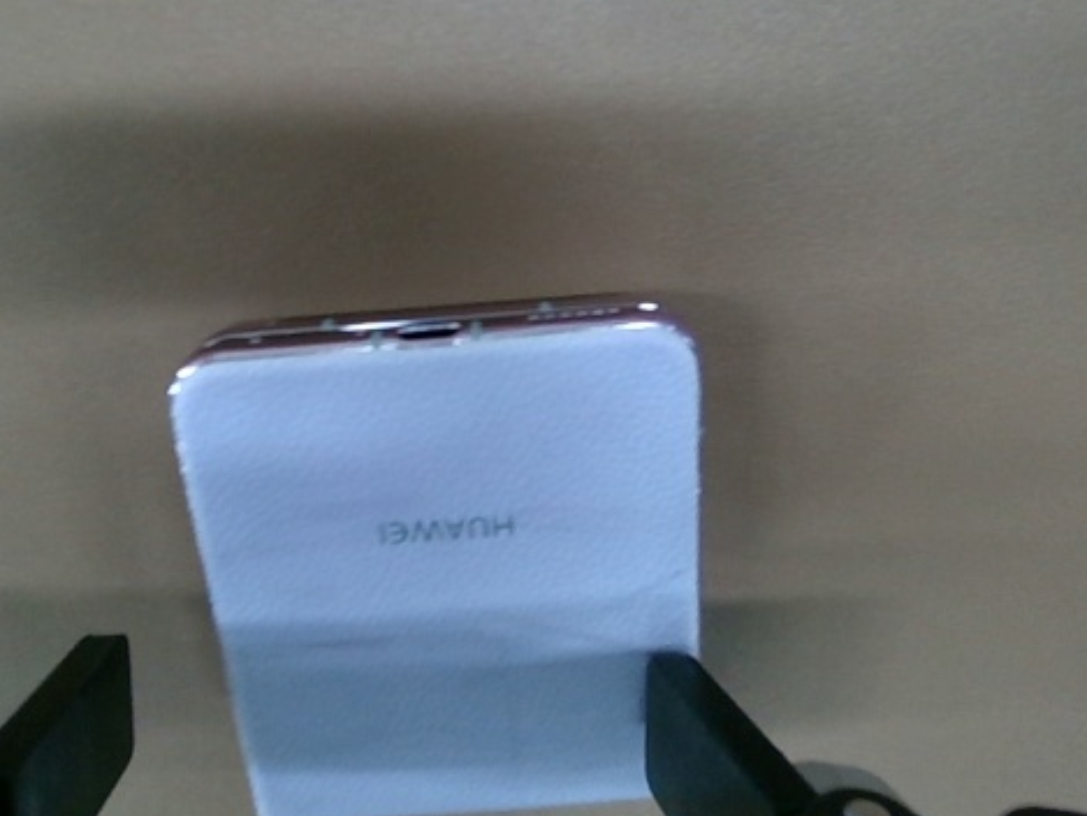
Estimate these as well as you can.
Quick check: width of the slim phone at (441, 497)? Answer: approximately 7.1 centimeters
